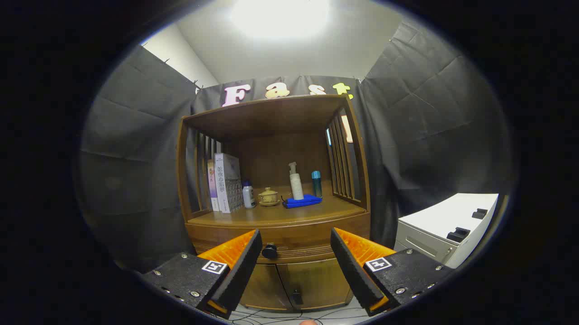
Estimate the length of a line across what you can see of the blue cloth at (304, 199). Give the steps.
Actual size: about 14.0 cm
Edge pixels: (282, 204), (318, 197)
Size in the image = sqrt((318 - 282)^2 + (204 - 197)^2) = 37 px
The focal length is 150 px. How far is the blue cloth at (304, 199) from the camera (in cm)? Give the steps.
Distance from the camera = focal length * actual size / size in the image = 150 * 14.0 / 37 = 56.8 cm
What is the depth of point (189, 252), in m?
0.71
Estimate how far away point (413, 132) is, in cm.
77.2
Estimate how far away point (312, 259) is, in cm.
34.3
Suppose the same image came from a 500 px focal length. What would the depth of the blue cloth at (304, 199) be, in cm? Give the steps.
Distance from the camera = focal length * actual size / size in the image = 500 * 14.0 / 37 = 189.2 cm
